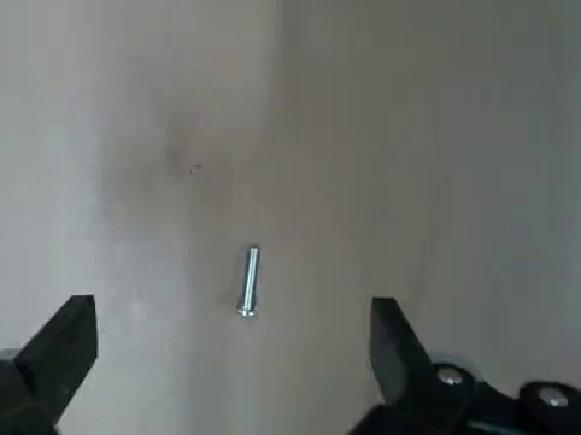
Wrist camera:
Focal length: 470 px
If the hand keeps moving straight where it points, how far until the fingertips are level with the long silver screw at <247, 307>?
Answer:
about 7 cm
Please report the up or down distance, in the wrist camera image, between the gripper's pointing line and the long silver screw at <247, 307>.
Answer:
3 cm down
